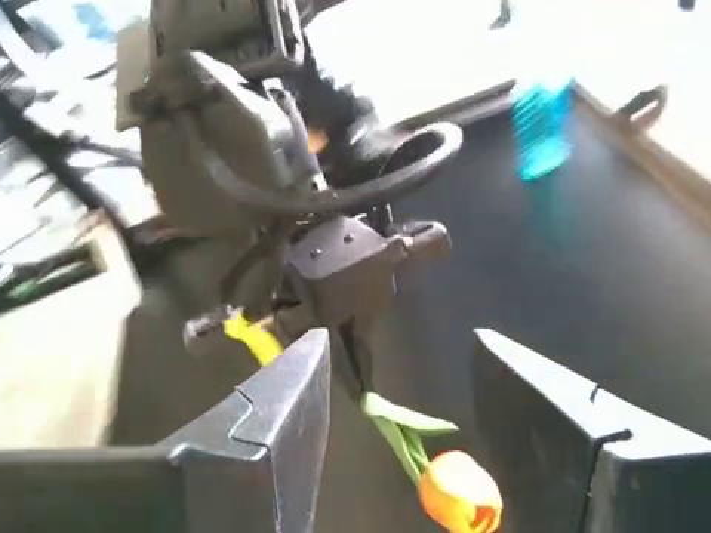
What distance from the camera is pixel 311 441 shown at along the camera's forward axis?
0.08 metres

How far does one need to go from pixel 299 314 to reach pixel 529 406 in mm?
216

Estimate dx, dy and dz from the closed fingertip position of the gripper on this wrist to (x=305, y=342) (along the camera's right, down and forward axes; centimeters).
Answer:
(-2.2, -0.4, -1.6)

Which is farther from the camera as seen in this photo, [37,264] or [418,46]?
[418,46]

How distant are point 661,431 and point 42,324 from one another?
2.784ft

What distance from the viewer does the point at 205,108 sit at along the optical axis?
0.21m

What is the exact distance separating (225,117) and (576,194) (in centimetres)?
51.0

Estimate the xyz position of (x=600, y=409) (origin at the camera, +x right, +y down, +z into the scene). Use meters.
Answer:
(0.035, 0.021, 0.068)

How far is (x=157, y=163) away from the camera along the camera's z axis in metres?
0.22

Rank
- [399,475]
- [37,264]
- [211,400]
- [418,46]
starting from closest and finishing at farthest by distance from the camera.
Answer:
[399,475] → [211,400] → [37,264] → [418,46]

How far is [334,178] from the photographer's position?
73.9cm

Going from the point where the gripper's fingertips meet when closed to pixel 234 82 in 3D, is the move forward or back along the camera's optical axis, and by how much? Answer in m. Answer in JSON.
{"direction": "forward", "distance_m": 0.116}

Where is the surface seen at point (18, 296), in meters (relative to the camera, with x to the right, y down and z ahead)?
(-0.541, 0.049, 0.777)

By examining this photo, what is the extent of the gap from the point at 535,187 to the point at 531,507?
60.0 centimetres

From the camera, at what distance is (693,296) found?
46.5 centimetres

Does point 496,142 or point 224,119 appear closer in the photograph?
point 224,119

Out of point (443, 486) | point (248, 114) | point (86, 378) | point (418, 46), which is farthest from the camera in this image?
point (418, 46)

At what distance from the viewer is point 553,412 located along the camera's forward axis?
0.07m

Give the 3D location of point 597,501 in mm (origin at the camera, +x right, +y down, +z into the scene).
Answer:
(31, 30, 59)

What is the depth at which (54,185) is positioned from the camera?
2.114ft

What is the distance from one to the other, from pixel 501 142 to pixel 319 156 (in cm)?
26.9

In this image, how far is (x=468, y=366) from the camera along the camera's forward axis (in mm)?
488

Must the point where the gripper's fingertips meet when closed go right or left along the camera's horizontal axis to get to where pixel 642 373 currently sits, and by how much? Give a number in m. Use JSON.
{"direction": "right", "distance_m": 0.251}

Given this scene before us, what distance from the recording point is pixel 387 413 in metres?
0.31

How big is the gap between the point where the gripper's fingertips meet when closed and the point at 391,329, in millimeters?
440

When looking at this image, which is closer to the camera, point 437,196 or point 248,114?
point 248,114

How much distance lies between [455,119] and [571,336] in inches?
15.99
